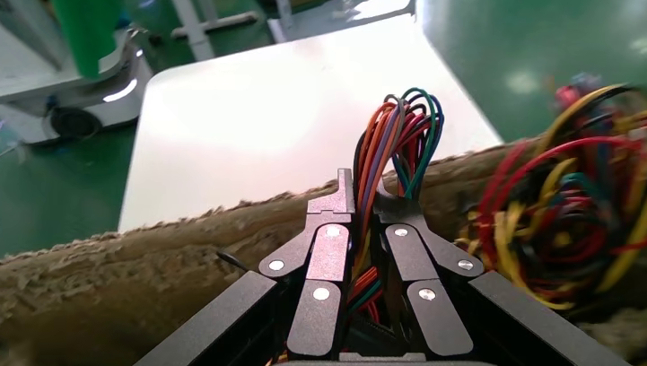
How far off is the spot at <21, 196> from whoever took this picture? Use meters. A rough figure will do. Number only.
1.69

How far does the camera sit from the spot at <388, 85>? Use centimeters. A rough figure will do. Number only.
70

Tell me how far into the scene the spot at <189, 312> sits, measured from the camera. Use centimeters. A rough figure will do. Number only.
25

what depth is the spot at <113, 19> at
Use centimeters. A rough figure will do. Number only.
131

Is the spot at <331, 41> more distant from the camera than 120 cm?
No

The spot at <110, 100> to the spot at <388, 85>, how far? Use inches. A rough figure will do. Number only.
58

